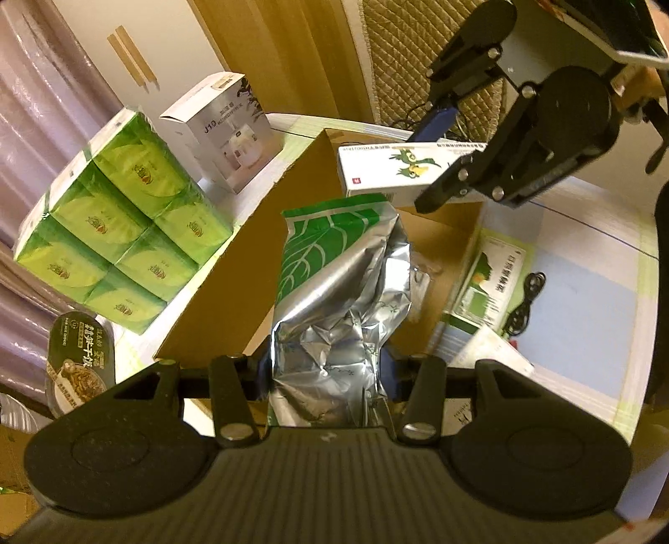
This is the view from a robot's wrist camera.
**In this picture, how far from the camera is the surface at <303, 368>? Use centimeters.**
11.4

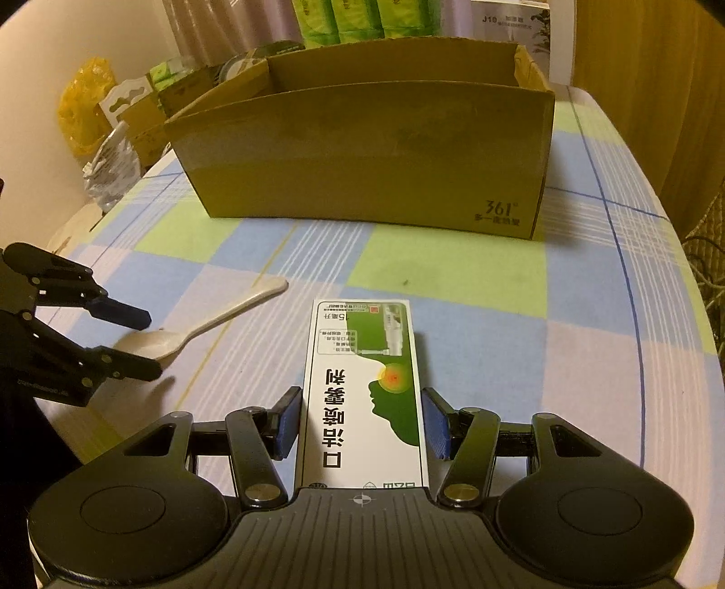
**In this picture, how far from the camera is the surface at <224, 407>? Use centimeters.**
20.1

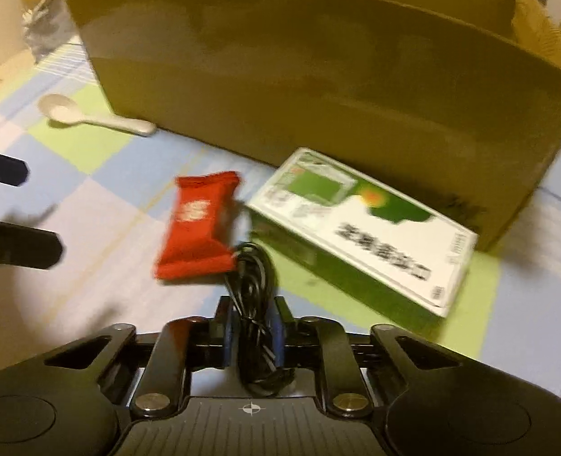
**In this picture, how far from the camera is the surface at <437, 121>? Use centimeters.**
14.0

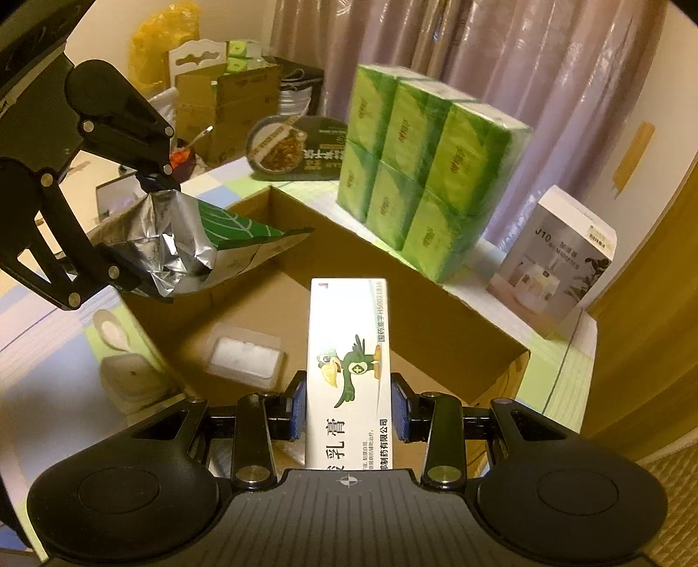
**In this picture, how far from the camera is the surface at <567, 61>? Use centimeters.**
76.6

